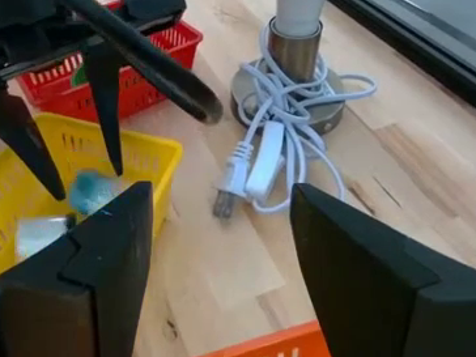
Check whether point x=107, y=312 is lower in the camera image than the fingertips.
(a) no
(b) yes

b

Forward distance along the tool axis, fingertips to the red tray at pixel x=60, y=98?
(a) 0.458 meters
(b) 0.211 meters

b

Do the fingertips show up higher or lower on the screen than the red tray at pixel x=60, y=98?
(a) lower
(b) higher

a

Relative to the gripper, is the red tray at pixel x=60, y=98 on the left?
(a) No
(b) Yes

b

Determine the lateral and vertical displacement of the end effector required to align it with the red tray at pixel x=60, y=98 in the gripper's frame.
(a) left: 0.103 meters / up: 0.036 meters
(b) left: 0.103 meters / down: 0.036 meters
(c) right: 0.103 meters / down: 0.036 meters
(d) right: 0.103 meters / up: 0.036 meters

b

